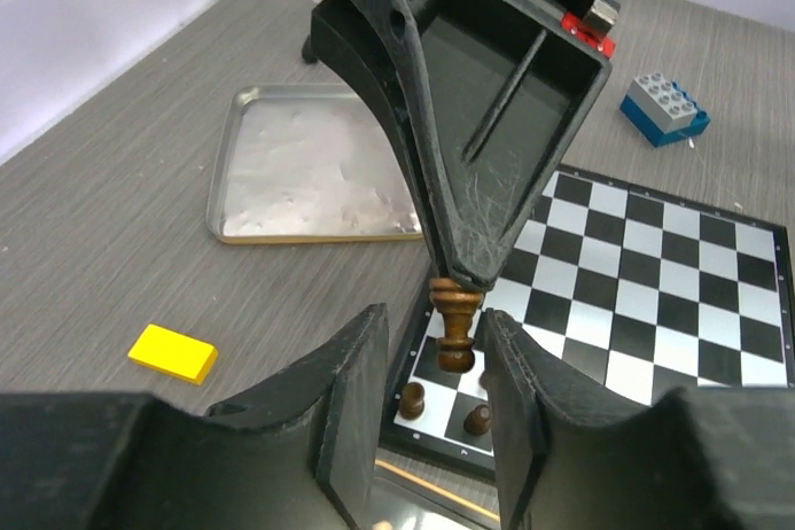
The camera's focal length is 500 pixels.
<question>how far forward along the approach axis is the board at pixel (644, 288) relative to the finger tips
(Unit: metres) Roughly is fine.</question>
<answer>Looks like 0.15m.</answer>
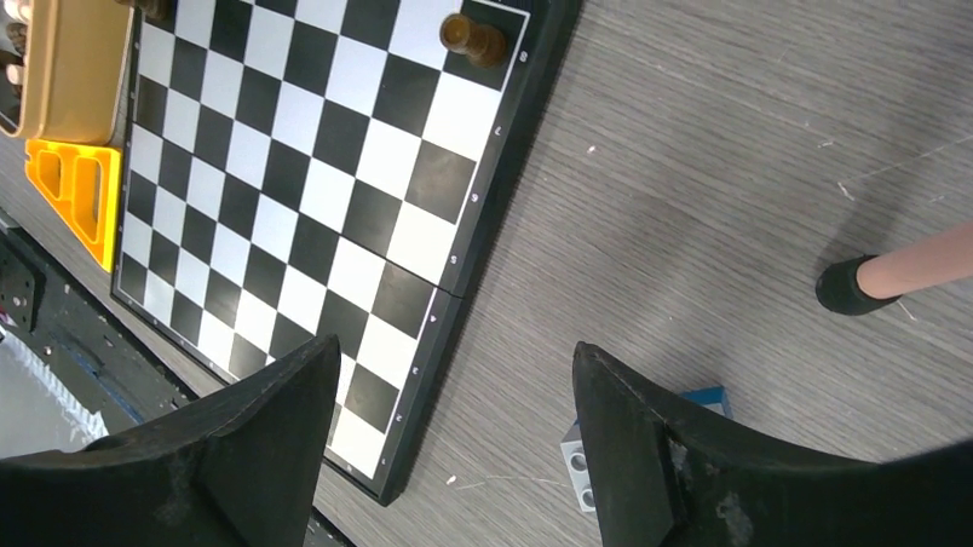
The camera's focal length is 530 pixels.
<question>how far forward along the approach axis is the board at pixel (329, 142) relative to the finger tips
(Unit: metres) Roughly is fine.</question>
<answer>Looks like 0.15m.</answer>
